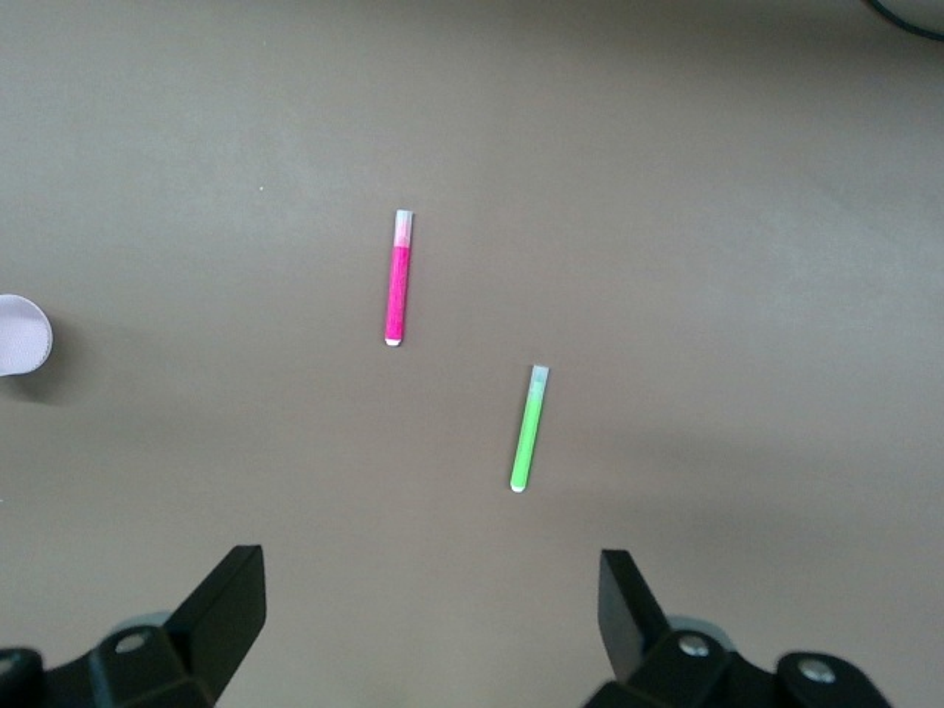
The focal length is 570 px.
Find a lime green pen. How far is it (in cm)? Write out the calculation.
Pixel: (539, 375)
Edge pixels: (516, 492), (541, 366)
Size in pixels = √((541 − 516)² + (492 − 366)²) = 128 px
Actual size ≈ 13.4 cm
Distance from the camera = focal length × actual size ÷ size in pixels = 570 × 13.4 ÷ 128 = 59.7 cm
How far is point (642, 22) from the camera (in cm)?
53.9
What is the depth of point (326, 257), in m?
0.572
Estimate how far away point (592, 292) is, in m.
0.571
